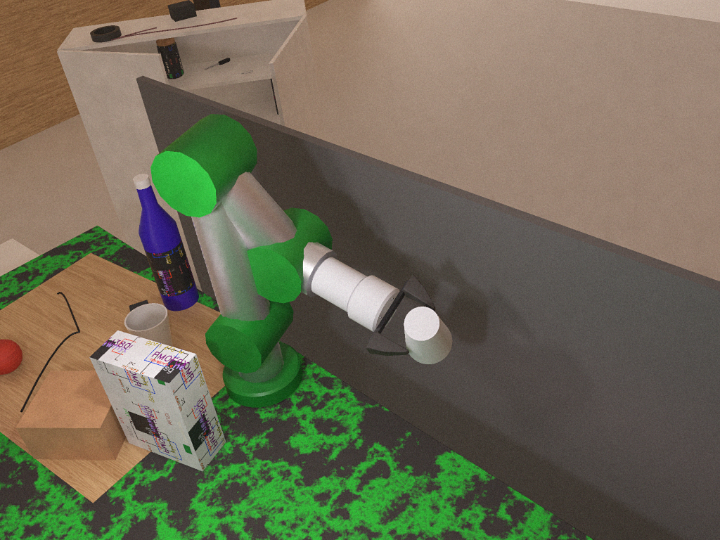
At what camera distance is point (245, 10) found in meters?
2.646

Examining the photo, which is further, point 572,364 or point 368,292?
point 572,364

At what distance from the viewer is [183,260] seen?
1.492 meters

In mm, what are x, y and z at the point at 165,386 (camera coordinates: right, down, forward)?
(-287, 172, 1079)

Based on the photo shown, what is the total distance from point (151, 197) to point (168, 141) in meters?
0.496

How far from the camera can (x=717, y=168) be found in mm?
3270

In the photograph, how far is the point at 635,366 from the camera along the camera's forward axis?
43.83 inches

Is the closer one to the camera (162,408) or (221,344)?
(162,408)

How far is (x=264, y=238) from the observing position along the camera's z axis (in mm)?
1122

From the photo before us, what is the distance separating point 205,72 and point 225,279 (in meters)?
1.790

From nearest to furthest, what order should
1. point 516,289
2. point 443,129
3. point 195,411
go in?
point 195,411
point 516,289
point 443,129

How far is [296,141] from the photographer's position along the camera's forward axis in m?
1.452

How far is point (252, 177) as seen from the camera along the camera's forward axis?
1.103 meters

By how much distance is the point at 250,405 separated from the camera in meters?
1.285

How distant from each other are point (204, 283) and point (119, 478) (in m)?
1.016

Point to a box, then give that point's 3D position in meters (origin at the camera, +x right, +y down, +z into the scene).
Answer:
[159, 399], at (-0.304, 0.196, 1.110)

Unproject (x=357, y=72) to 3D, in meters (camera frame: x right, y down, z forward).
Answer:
(-0.016, -1.262, 4.654)

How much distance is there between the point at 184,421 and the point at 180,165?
39.2 cm
